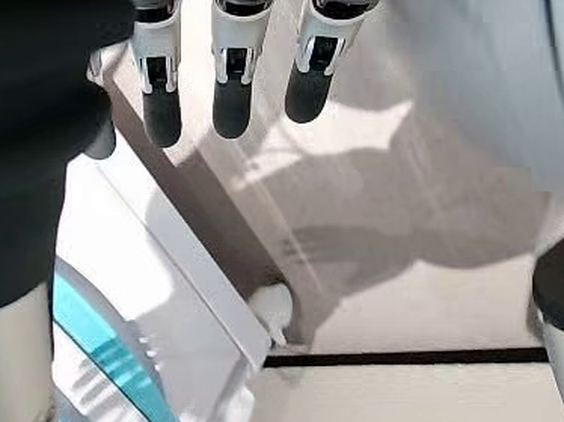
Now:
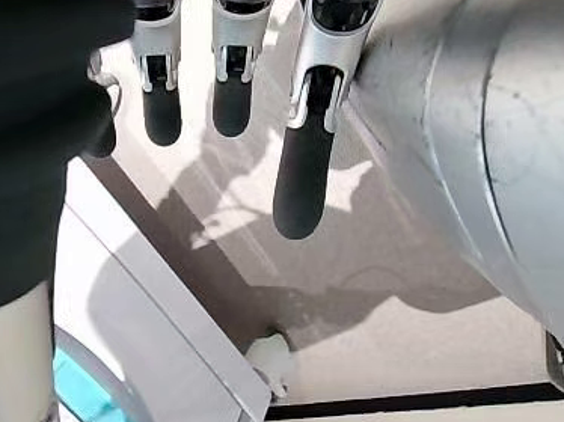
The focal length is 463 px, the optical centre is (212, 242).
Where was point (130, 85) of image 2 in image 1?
hidden
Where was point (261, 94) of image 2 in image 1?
[281, 38]
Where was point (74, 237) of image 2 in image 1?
[84, 177]
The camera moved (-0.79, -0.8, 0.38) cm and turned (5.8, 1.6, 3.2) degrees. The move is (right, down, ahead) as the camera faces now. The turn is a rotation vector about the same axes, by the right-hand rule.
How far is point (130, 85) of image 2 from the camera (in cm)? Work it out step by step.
Match in image 1: hidden, so can't triangulate
Depth ~ 76.4 cm
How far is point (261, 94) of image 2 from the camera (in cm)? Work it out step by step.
Match in image 1: (281, 38)
Lens distortion: small
Without the rotation = (281, 38) rotated by (-5.8, -1.6, -3.2) degrees = (256, 89)
Disparity in x = 256 - 261 = -5 px, too small to triangulate
Depth ~ 71.4 cm
